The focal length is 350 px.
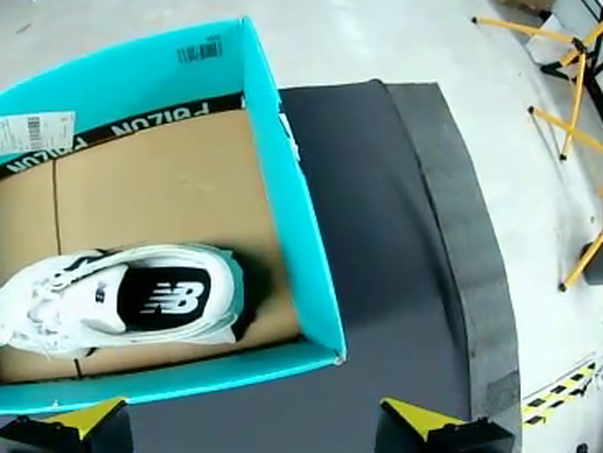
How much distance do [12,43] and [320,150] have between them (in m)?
2.211

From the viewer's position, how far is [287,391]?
1.086ft

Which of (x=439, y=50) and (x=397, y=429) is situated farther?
(x=439, y=50)

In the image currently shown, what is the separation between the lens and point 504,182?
1.387 metres

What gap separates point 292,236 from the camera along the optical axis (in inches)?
11.39

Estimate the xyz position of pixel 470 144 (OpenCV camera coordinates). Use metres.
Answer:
(0.766, -0.391, 1.411)

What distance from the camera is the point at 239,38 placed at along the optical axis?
10.99 inches

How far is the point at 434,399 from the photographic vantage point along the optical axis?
1.145 ft

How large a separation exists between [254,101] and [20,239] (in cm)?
32.3

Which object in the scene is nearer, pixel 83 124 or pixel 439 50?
pixel 83 124

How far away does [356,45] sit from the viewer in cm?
148.3

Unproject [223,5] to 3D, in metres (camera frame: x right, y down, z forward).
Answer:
(-0.344, -1.137, 1.469)

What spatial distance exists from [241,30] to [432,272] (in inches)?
12.80

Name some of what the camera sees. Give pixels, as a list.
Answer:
- teal shoebox (275, 195)

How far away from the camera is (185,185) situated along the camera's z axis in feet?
1.205

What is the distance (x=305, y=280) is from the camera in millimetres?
272

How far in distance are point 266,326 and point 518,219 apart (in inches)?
56.78

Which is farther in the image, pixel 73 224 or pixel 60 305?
pixel 73 224
